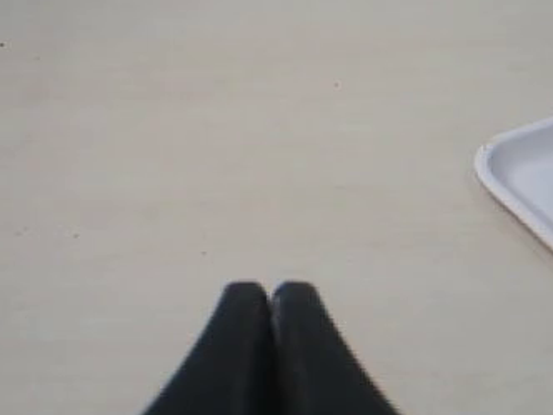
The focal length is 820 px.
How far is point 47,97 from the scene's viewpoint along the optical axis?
492 mm

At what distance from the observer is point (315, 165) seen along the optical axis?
1.387 ft

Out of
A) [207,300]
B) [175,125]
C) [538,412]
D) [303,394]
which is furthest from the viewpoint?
[175,125]

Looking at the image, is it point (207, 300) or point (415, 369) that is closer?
point (415, 369)

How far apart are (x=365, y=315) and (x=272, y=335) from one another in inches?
9.75

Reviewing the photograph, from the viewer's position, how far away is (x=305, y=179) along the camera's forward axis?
415 millimetres

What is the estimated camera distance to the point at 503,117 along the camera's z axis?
1.464 ft

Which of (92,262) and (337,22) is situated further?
(337,22)

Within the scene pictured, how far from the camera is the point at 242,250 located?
1.241ft

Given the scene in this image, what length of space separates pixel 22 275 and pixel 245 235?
102 millimetres

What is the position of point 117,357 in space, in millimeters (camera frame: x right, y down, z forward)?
(-64, 59, 336)

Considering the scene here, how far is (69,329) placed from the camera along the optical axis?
349mm

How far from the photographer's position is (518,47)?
0.503 m

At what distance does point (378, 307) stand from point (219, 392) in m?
0.265

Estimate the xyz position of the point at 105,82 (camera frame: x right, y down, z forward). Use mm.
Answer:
(-106, -77, 502)

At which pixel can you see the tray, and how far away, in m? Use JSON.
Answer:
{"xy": [548, 197], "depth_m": 0.393}

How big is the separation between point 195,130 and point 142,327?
142 millimetres

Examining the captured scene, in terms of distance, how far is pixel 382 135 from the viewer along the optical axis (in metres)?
0.440
